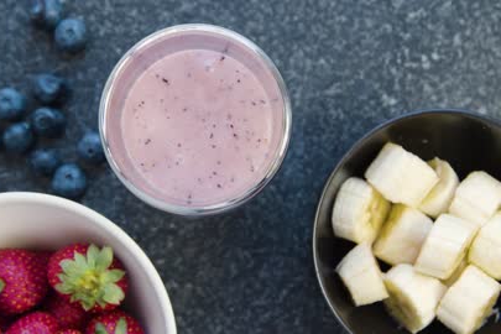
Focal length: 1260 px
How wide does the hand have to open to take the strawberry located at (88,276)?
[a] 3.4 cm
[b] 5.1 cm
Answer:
a
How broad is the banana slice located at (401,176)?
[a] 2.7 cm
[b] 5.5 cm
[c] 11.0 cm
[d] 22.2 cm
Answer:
a
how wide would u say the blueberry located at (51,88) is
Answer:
1.7 cm
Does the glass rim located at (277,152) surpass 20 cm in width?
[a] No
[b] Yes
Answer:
a
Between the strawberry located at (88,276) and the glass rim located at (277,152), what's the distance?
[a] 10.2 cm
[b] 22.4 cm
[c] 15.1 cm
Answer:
a
